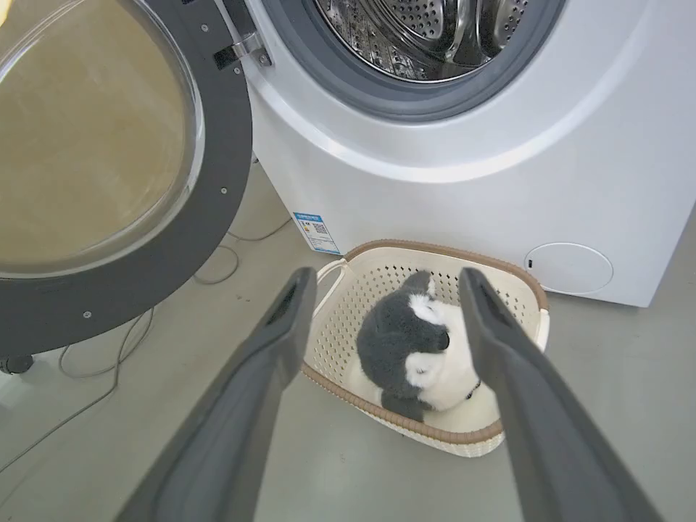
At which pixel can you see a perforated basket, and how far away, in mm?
(441, 251), 506 mm

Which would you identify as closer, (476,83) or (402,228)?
(476,83)

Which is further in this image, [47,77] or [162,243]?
[162,243]

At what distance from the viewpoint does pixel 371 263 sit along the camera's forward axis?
56.9 cm

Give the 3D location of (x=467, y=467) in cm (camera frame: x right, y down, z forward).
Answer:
(15.3, 26.5, 44.5)

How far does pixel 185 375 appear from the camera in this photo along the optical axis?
28.28 inches

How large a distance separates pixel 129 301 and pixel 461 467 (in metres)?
0.456

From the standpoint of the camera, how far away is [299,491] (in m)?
0.498

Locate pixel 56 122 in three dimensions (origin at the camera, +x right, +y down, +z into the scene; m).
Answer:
(-0.284, -0.135, 0.363)

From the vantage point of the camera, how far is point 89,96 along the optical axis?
0.375 meters

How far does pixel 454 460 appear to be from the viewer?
456mm

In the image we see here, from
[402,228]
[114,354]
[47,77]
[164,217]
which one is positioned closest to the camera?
[47,77]

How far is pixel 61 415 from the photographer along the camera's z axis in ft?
2.519

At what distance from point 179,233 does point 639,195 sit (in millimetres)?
535

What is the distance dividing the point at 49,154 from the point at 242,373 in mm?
415

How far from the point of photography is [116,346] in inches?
33.79

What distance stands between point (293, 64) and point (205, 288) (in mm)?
591

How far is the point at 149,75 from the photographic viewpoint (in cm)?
40.1
